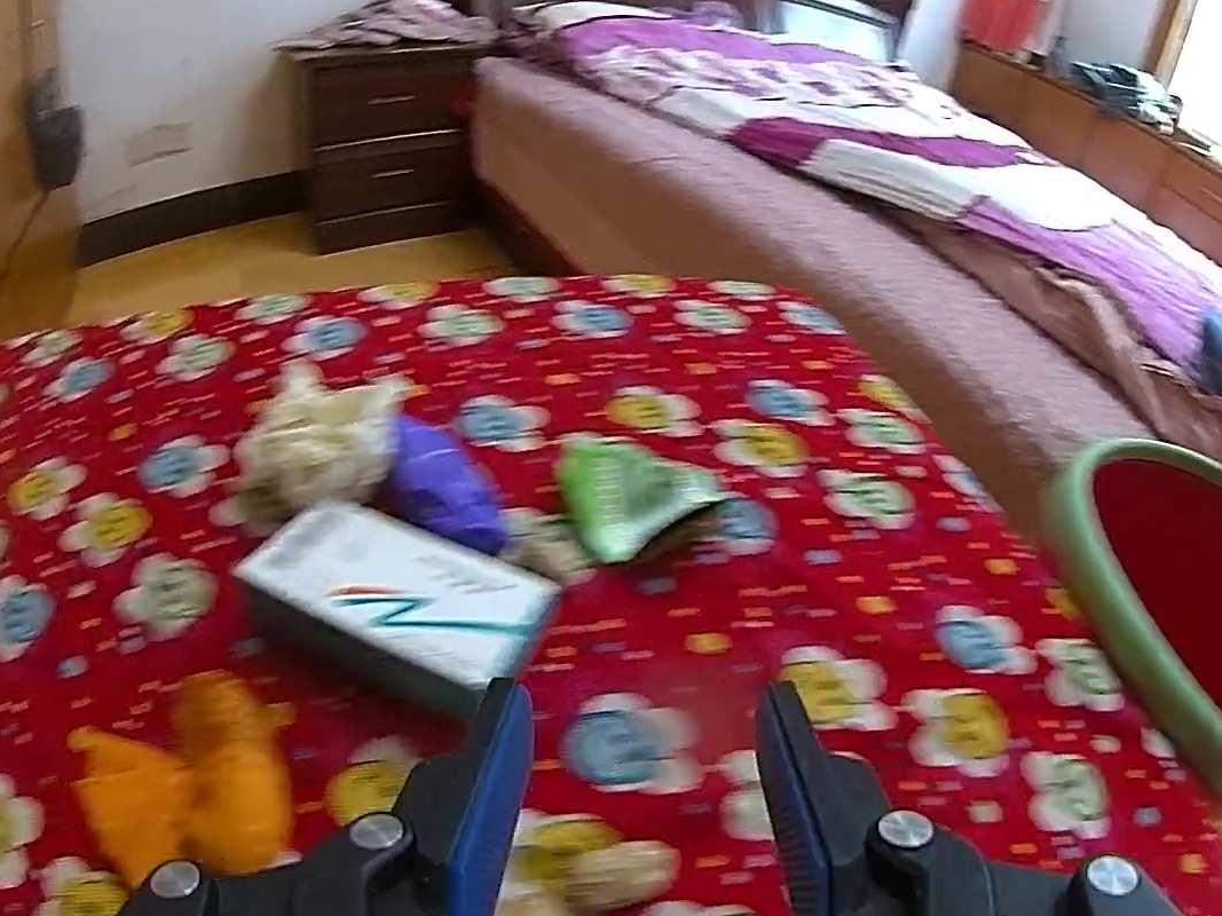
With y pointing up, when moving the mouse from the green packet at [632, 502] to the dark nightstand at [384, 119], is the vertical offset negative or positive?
Positive

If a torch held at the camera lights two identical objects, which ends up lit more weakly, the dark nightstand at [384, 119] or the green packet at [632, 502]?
The dark nightstand

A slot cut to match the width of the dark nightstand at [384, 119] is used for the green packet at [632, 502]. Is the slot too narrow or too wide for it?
Too wide

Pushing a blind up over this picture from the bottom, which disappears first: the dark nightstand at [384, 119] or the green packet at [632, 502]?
The green packet

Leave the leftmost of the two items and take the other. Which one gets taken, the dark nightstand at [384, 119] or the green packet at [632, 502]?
The green packet

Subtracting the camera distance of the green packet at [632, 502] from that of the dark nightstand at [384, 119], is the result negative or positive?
Positive

